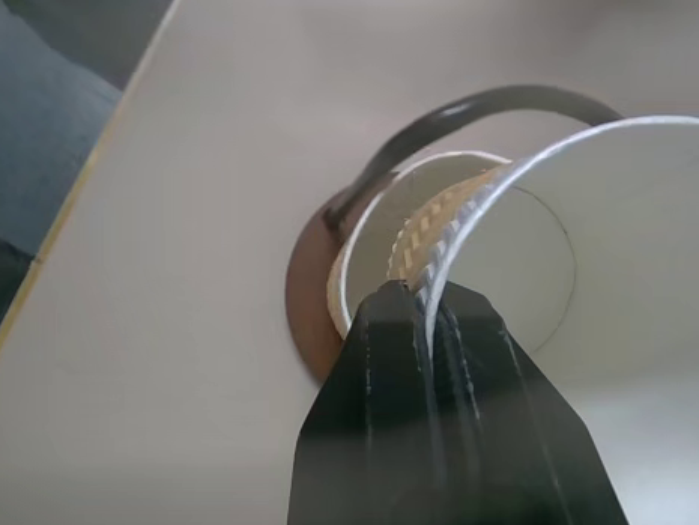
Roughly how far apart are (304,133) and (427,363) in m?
0.20

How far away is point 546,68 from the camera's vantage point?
0.28 m

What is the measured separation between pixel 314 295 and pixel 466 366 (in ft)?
0.58

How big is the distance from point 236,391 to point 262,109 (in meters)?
0.12

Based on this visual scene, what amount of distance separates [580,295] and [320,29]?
177 millimetres

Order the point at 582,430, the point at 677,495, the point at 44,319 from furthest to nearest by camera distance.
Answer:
the point at 44,319 > the point at 677,495 > the point at 582,430

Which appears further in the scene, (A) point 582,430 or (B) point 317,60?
(B) point 317,60

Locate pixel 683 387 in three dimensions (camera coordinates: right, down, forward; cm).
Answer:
(6.0, 2.2, 10.5)

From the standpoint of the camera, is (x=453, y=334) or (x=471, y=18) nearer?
(x=453, y=334)

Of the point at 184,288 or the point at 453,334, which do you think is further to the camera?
the point at 184,288

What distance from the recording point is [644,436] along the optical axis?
107 mm

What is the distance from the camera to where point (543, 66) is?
276 millimetres

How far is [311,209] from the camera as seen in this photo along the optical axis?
25.0cm

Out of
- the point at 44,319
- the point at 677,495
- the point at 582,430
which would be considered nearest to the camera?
the point at 582,430

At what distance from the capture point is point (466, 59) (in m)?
0.27

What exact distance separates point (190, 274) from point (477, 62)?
0.525 feet

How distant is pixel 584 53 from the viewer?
11.07 inches

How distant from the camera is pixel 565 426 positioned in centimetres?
6.4

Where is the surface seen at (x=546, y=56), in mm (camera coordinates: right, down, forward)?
(94, -98, 277)

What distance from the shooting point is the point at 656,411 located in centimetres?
10.8

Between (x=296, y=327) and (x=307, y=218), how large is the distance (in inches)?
1.78

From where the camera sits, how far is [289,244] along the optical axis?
24.7cm

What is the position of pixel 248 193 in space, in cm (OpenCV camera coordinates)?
(-4.2, -2.9, 24.8)
